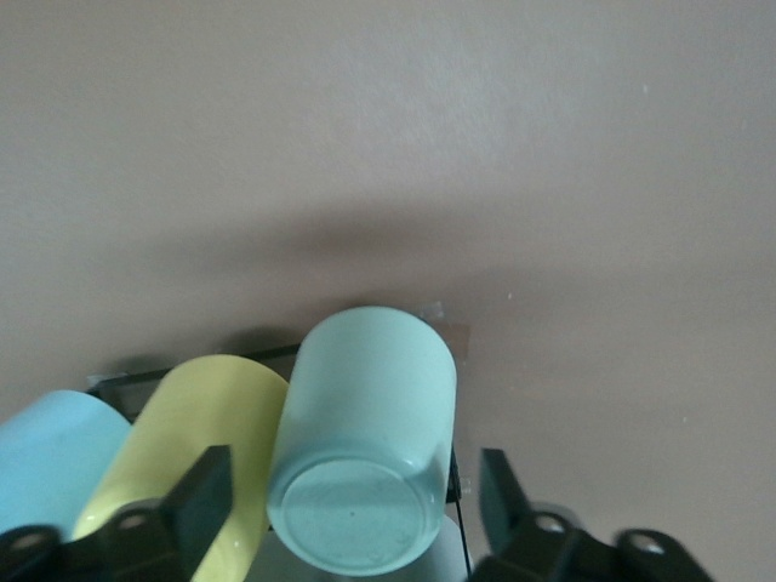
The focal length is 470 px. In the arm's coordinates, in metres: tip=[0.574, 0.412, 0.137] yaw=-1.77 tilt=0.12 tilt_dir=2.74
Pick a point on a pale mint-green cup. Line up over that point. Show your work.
Pale mint-green cup: at (365, 433)
Going straight down, the gripper lands at: (360, 463)
Offset right in the picture ≈ 0.003 m
Offset up in the picture ≈ 0.015 m
Picture right, in the arm's axes = (cos(yaw), sin(yaw)) = (cos(-1.77), sin(-1.77)) = (-0.198, -0.980)
Picture up, in the arm's axes = (-sin(yaw), cos(yaw)) = (0.980, -0.198)
Move = offset right · picture right + offset up · picture up = 0.003 · (-0.198, -0.980) + 0.015 · (0.980, -0.198) = (0.014, -0.006) m
Goal = tip + move = (0.574, 0.412) + (0.014, -0.006) = (0.588, 0.406) m
Distance to move = √(0.014² + (-0.006)²) = 0.015 m
Lined up before moving (within 0.02 m)? 0.015 < 0.02, so yes
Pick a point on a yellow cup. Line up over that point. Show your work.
Yellow cup: at (216, 399)
Going straight down, the gripper lands at: (360, 463)
Offset right in the picture ≈ -0.058 m
Offset up in the picture ≈ 0.012 m
Picture right, in the arm's axes = (cos(yaw), sin(yaw)) = (cos(-1.77), sin(-1.77)) = (-0.198, -0.980)
Picture up, in the arm's axes = (-sin(yaw), cos(yaw)) = (0.980, -0.198)
Move = offset right · picture right + offset up · picture up = -0.058 · (-0.198, -0.980) + 0.012 · (0.980, -0.198) = (0.023, 0.054) m
Goal = tip + move = (0.574, 0.412) + (0.023, 0.054) = (0.597, 0.466) m
Distance to move = √(0.023² + 0.054²) = 0.059 m
Lined up before moving (within 0.02 m)? 0.059 ≥ 0.02, so no
